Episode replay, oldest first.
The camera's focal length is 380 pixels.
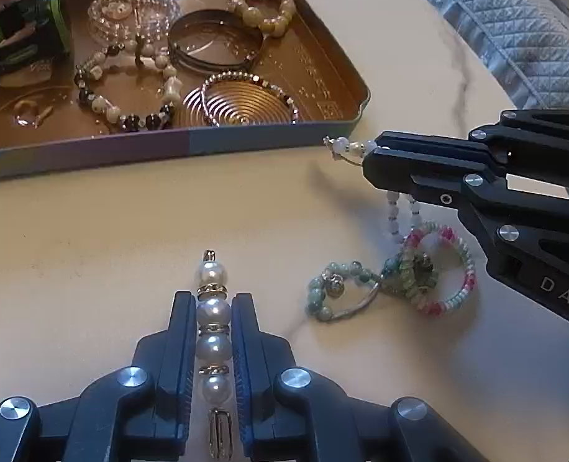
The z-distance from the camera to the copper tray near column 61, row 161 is 14.6 centimetres.
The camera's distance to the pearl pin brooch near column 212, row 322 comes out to 11.4 centimetres.
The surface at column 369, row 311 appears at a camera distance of 16.4 centimetres.
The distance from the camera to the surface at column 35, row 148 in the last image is 13.4 centimetres.
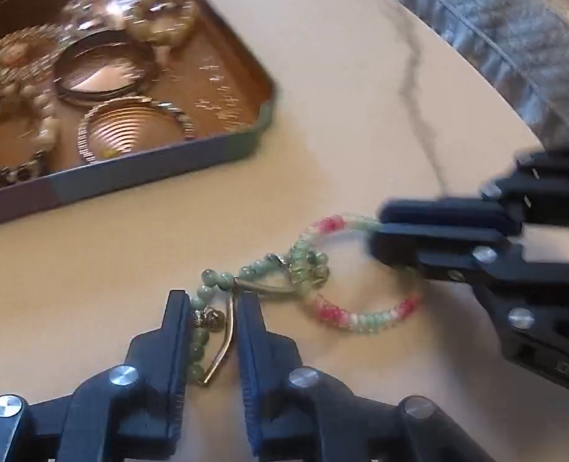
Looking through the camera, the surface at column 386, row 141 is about 19.7 centimetres away.
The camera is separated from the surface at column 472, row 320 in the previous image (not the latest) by 17.8 centimetres.
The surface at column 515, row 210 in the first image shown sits 11.6 centimetres from the camera.
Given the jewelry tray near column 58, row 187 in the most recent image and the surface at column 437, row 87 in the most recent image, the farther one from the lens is the surface at column 437, row 87 in the most recent image.
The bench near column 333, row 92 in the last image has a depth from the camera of 21.2 centimetres.
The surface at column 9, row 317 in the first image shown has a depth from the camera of 11.7 centimetres.
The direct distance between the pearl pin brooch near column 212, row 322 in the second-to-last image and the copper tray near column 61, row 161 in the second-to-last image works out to 10.1 centimetres.
